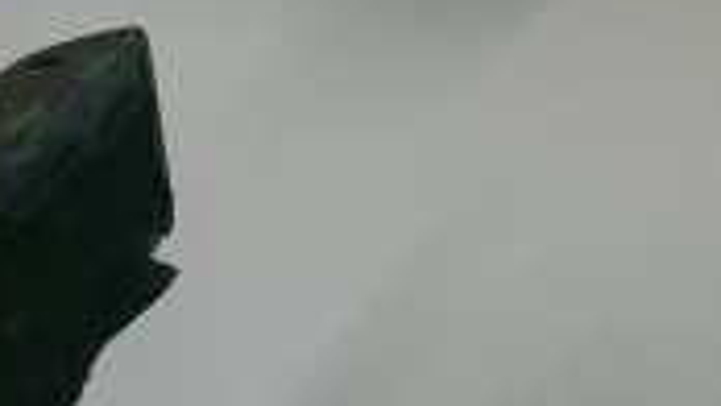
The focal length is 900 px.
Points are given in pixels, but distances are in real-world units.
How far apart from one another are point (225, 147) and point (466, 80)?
7.3cm

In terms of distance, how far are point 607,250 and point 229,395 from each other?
8.8 cm

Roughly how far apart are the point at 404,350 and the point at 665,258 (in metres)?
0.060

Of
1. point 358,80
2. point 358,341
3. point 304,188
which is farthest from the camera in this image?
point 358,80

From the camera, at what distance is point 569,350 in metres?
0.184

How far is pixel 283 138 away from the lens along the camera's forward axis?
26.4 centimetres

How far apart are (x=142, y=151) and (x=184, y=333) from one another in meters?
0.133

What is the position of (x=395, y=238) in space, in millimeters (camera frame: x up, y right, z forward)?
(-8, 9, 222)

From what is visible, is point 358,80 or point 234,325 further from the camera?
point 358,80

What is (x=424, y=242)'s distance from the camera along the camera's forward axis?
218 millimetres

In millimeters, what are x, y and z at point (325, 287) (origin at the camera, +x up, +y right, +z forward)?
(-20, -7, 218)

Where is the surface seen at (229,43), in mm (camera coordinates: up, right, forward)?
(54, -43, 310)

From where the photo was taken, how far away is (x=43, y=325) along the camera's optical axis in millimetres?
81

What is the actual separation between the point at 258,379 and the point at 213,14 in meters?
0.167

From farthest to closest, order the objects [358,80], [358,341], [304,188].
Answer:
[358,80]
[304,188]
[358,341]

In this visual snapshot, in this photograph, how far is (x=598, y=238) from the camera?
202mm

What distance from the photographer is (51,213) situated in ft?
0.267

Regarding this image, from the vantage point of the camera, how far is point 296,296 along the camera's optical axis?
21.9 cm

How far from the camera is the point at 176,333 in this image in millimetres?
222

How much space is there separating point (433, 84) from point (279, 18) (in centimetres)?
7.7

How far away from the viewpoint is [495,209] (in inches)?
8.59

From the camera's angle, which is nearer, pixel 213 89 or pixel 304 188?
pixel 304 188

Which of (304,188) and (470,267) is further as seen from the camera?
(304,188)
